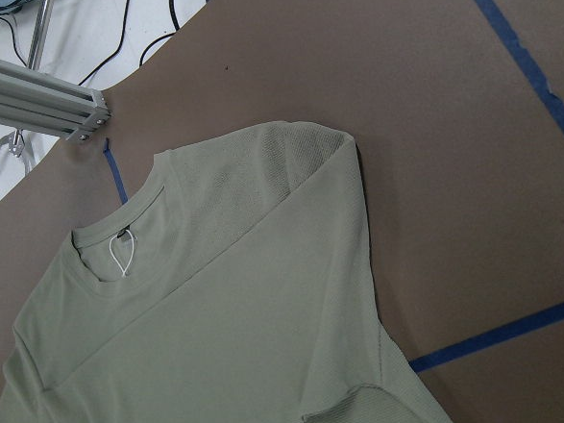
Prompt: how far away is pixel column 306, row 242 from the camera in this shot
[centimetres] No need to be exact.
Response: Close to 39 cm.

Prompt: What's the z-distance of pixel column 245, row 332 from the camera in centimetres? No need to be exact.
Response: The depth is 41 cm.

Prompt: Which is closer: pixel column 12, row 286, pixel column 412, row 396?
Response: That's pixel column 412, row 396.

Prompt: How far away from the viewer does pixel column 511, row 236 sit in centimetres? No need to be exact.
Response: 31 cm or so.

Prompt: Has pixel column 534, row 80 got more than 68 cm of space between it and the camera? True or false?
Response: false

